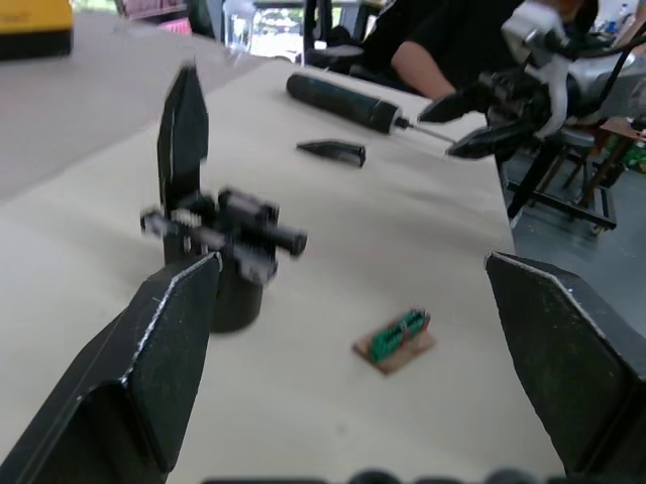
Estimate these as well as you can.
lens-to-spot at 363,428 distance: 20.0 cm.
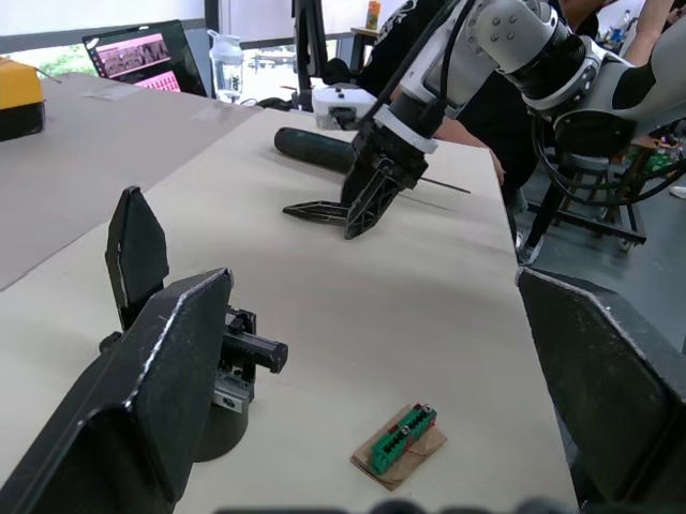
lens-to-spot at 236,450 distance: 22.3 cm.
